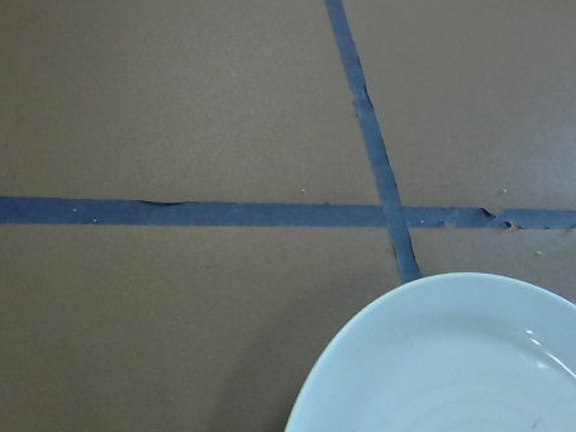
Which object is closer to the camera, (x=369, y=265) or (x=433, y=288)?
(x=433, y=288)

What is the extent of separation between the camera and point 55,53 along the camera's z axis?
0.719 ft

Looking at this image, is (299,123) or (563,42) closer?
(299,123)

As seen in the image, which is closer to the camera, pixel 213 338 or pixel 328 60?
pixel 213 338

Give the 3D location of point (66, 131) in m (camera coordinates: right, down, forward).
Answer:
(-0.079, -0.030, 0.207)

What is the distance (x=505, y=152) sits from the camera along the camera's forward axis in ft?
0.946

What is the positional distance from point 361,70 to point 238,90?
65 millimetres

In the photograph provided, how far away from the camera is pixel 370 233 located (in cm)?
23.8

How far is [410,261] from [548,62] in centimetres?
16.7

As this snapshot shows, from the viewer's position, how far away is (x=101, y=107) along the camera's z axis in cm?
21.7

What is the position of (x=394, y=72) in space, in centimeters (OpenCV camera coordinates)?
(5.0, -6.7, 28.5)

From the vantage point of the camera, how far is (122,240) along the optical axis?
19.6 centimetres

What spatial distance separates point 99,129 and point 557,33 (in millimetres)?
272

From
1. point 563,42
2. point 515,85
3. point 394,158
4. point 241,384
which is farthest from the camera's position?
point 563,42

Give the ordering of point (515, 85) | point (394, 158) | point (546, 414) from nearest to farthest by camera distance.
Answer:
point (546, 414), point (394, 158), point (515, 85)

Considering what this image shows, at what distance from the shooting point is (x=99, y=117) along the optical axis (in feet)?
0.703

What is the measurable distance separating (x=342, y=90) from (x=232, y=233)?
0.306 feet

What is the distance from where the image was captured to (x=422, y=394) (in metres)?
0.207

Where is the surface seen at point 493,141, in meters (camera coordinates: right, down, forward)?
(0.097, -0.035, 0.289)

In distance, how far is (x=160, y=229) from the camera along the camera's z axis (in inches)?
8.00

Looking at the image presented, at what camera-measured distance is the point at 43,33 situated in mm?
221

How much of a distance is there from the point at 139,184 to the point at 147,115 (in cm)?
3.0

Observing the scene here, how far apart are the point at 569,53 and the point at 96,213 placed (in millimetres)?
283
